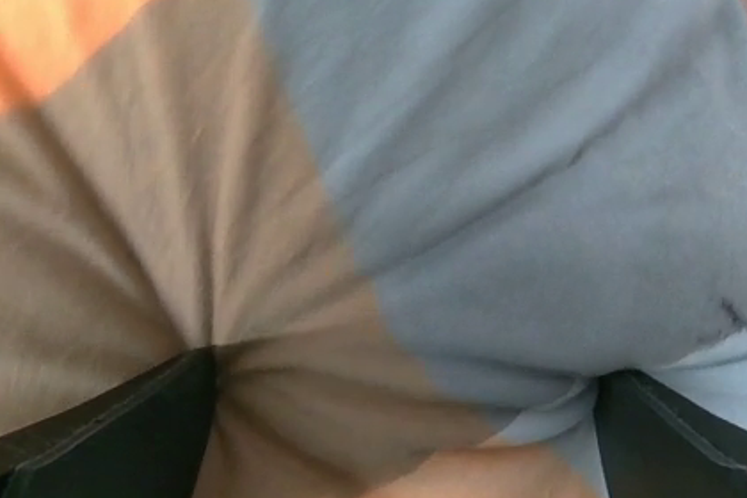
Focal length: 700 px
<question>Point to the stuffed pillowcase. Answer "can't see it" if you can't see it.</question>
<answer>516,132</answer>
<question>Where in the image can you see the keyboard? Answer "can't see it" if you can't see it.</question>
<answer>can't see it</answer>
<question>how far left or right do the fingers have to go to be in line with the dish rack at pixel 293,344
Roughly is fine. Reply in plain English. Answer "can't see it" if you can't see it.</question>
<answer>can't see it</answer>
